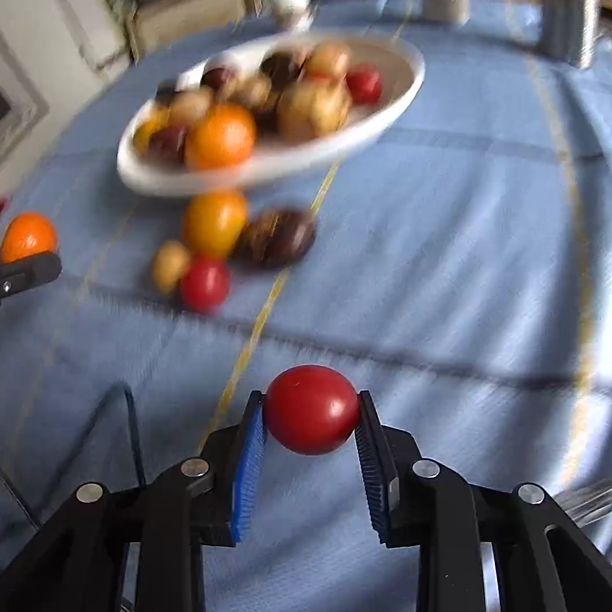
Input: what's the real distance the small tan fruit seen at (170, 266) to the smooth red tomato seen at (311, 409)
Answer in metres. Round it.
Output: Around 0.12 m, point to point.
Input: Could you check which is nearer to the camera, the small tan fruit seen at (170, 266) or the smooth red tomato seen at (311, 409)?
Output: I'd say the smooth red tomato.
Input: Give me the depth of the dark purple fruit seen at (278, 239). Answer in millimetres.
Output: I'd say 174 mm.
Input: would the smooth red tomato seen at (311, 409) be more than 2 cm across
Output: yes
